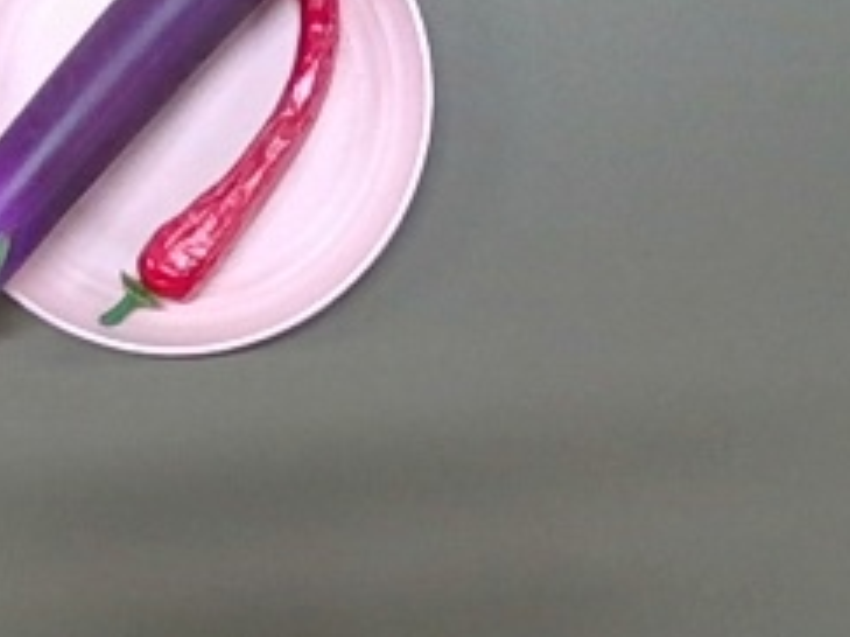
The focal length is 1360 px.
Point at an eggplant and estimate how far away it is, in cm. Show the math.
Pixel: (124, 99)
Opposite edges: (58, 69), (135, 139)
Size in pixels = √((135 − 58)² + (139 − 69)²) = 104 px
Physical size ≈ 3.6 cm
Depth = focal length × physical size / size in pixels = 1360 × 3.6 / 104 = 47.1 cm
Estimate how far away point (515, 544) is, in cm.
55.0
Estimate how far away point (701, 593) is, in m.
0.550
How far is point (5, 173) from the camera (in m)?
0.472
